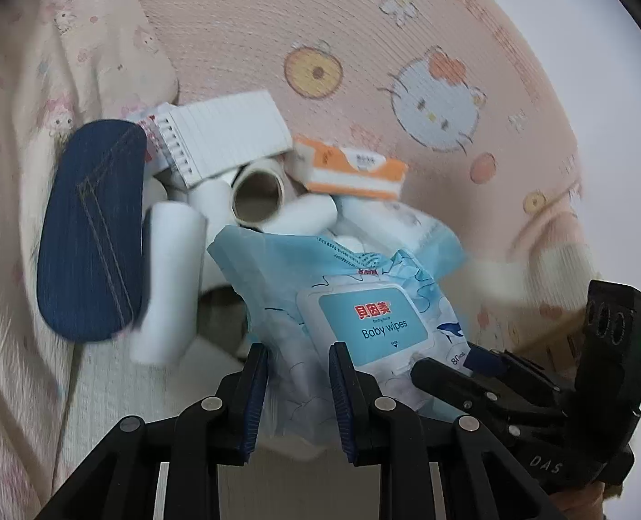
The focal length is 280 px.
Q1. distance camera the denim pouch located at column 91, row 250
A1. about 9.9 cm

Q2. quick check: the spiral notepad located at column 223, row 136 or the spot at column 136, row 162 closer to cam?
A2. the spot at column 136, row 162

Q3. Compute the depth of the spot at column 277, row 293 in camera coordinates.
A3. about 12.8 cm

